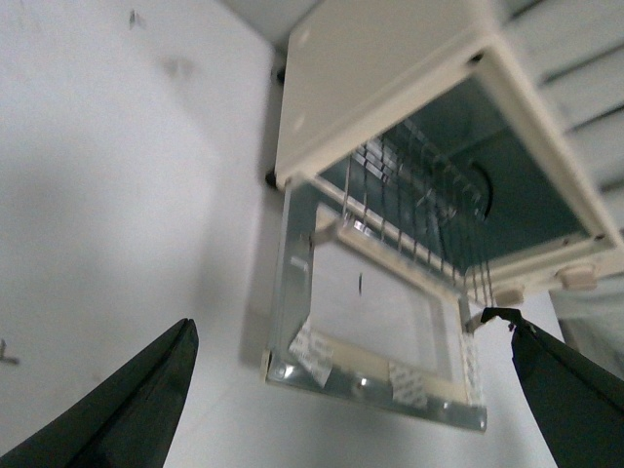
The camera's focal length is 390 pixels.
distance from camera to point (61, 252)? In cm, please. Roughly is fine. 20 centimeters.
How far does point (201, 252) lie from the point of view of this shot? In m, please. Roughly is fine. 0.26 meters.
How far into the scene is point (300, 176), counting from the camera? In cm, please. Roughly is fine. 29 centimeters.
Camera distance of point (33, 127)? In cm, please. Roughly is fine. 21 centimeters.
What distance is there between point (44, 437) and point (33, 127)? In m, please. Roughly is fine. 0.21 meters.
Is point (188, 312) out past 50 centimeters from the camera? No.
